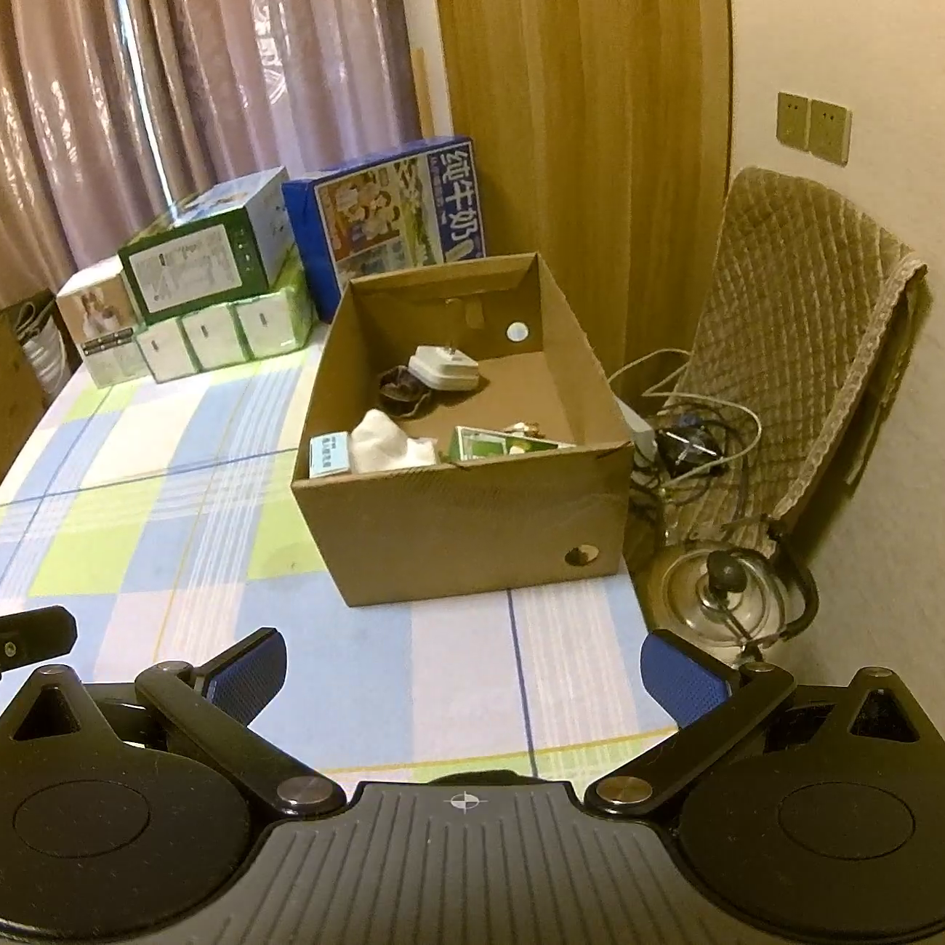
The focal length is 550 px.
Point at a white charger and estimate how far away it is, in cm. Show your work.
Position in the image: (444, 368)
Edges: (407, 366), (479, 371)
Size in the image = √((479 - 407)² + (371 - 366)²) = 72 px
Real size ≈ 7.8 cm
Depth = focal length · real size / size in the image = 550 · 7.8 / 72 = 59.6 cm
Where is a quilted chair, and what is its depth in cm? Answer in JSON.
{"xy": [800, 350], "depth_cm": 65.9}
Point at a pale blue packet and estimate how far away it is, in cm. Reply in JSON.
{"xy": [329, 455], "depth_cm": 34.1}
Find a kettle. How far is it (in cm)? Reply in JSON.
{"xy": [728, 597], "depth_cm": 53.0}
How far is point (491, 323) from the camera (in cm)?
60.4
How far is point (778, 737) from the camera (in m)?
0.074
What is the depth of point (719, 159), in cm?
77.6
